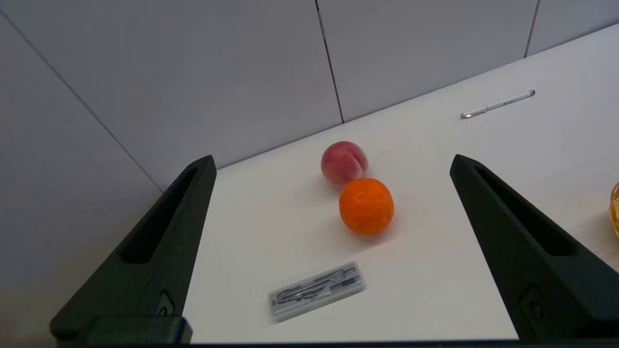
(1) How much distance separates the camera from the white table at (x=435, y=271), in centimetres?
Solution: Somewhere near 38.9 centimetres.
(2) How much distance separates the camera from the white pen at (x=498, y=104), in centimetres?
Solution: Somewhere near 56.2 centimetres.
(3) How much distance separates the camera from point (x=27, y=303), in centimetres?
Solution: Somewhere near 76.1 centimetres.
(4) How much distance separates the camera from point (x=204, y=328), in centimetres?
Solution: Somewhere near 41.3 centimetres.
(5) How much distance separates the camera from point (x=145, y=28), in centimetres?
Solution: Somewhere near 44.5 centimetres.
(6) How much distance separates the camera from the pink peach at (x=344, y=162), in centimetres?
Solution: Somewhere near 47.3 centimetres.
